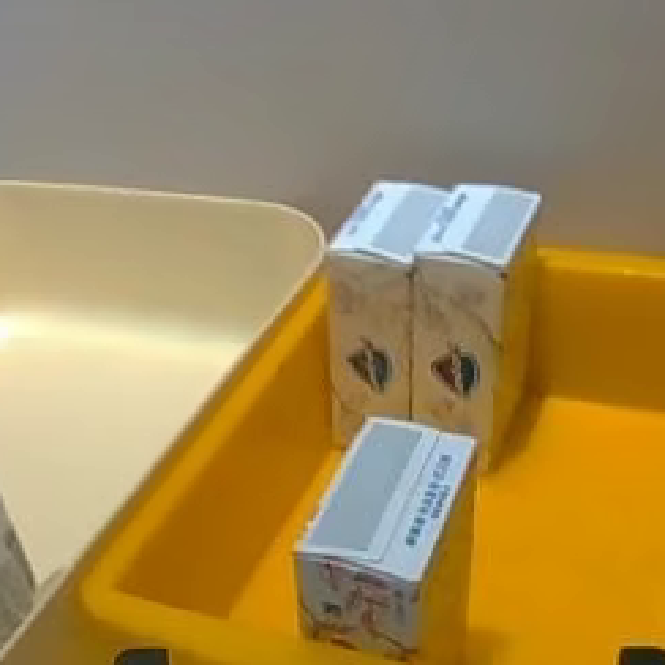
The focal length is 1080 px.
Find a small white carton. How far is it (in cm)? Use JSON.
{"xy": [382, 557], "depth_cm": 27.7}
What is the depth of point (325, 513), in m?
0.291
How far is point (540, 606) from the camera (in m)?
0.396
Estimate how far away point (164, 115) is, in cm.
49.9
